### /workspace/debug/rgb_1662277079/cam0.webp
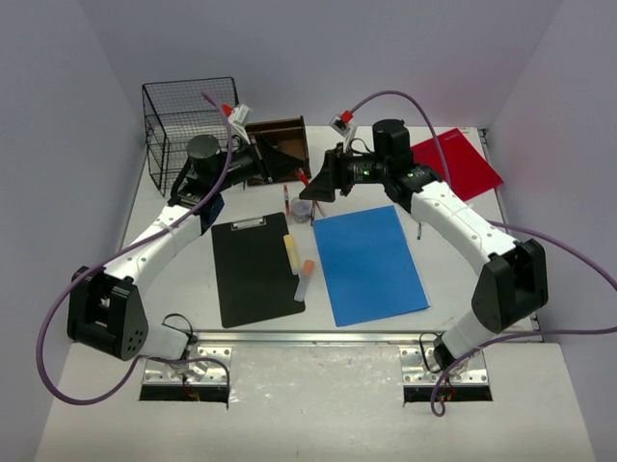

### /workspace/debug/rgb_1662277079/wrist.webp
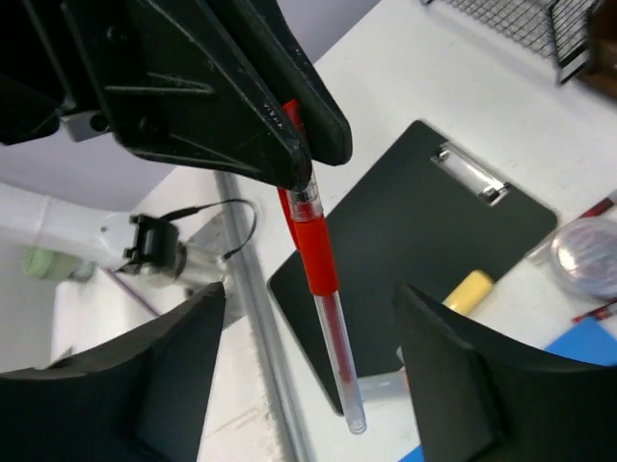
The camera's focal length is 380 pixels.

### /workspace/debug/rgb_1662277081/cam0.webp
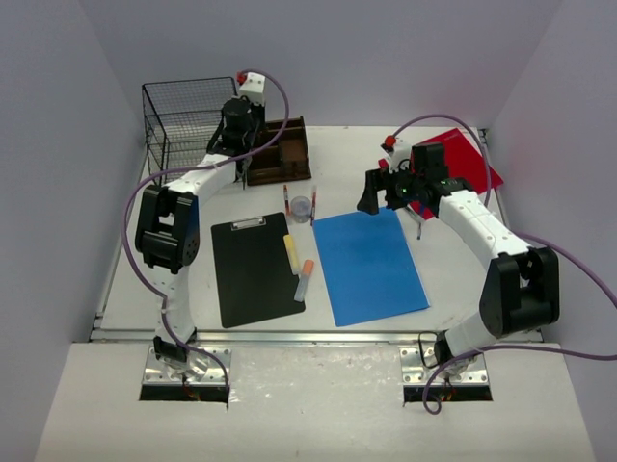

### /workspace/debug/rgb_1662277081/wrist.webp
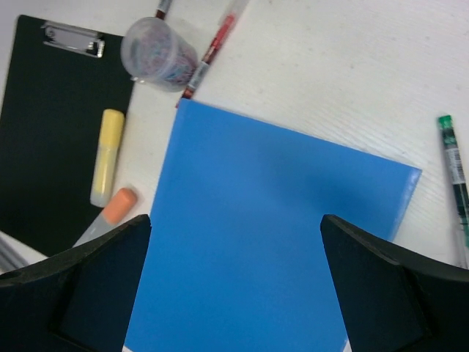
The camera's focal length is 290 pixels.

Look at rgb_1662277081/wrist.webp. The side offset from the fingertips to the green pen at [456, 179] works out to 0.185 m to the right.
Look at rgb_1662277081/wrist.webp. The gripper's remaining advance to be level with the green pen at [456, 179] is 0.074 m.
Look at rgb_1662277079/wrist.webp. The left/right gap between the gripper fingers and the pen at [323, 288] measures 0.005 m to the right.
